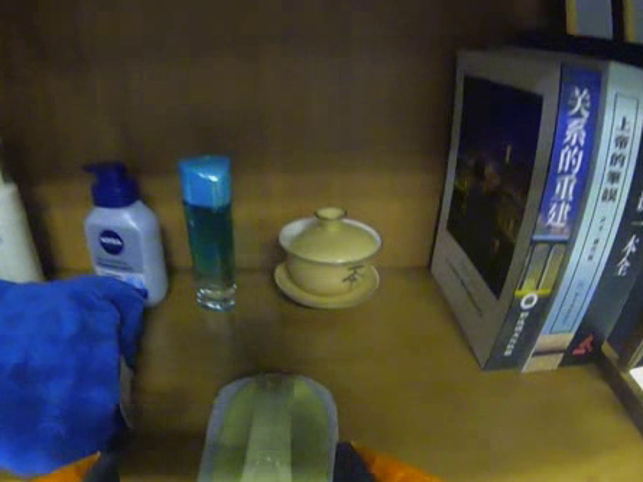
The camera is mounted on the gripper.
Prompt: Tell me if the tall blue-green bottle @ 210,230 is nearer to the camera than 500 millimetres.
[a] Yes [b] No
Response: a

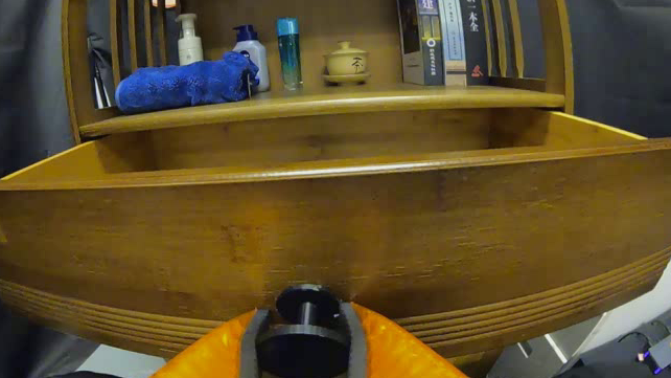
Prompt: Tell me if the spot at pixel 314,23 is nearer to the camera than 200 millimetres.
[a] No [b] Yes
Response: a

